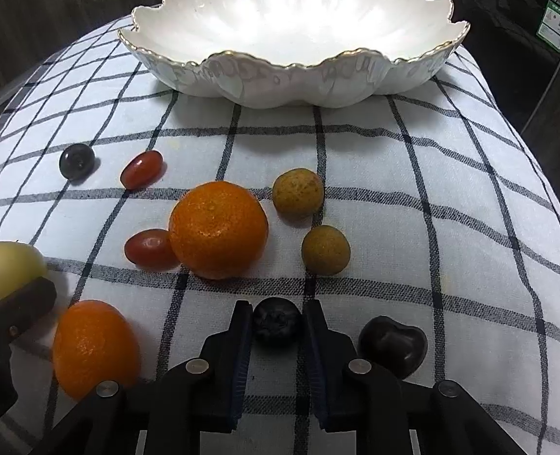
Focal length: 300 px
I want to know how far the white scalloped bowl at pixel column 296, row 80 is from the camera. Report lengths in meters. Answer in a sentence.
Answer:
Measured from the camera, the white scalloped bowl at pixel column 296, row 80 is 0.144 m away.
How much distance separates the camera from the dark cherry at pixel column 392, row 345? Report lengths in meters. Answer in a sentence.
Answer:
The camera's distance to the dark cherry at pixel column 392, row 345 comes out to 0.104 m.
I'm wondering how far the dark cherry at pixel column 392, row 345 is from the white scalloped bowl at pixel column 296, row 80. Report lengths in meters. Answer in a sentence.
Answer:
A string stretched from the white scalloped bowl at pixel column 296, row 80 to the dark cherry at pixel column 392, row 345 would measure 0.134 m.
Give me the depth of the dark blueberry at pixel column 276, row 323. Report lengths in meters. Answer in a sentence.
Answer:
The distance between the lens and the dark blueberry at pixel column 276, row 323 is 0.115 m.
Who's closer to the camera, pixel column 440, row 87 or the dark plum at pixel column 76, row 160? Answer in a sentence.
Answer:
In the depth comparison of pixel column 440, row 87 and the dark plum at pixel column 76, row 160, the closer one is the dark plum at pixel column 76, row 160.
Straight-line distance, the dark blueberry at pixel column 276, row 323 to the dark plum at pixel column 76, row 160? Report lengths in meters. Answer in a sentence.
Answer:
The vector from the dark blueberry at pixel column 276, row 323 to the dark plum at pixel column 76, row 160 has a length of 0.178 m.
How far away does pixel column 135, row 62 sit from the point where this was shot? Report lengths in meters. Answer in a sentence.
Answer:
The camera sees pixel column 135, row 62 at a depth of 0.271 m.
